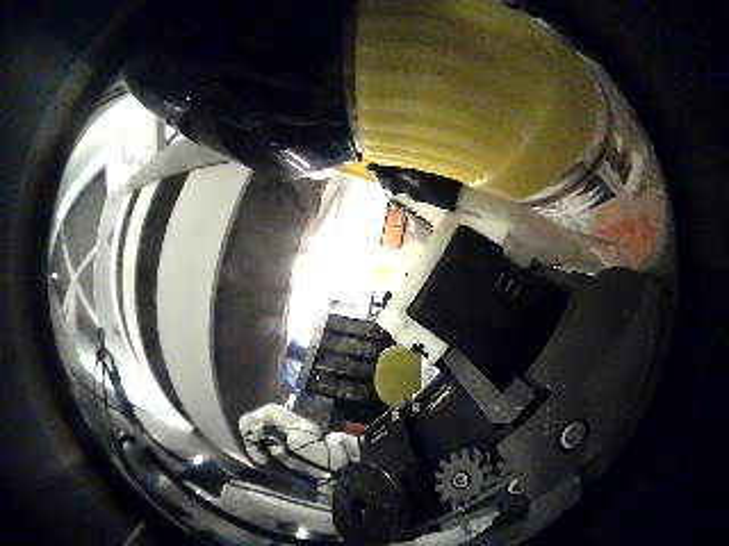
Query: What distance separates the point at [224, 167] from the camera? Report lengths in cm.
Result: 160.6cm
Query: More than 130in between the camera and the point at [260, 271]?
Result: no
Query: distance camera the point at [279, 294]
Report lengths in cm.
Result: 258.7cm
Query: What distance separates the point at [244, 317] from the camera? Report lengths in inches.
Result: 76.2in
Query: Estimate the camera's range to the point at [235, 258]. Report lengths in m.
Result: 1.672m
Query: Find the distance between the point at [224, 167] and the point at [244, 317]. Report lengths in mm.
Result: 1984mm
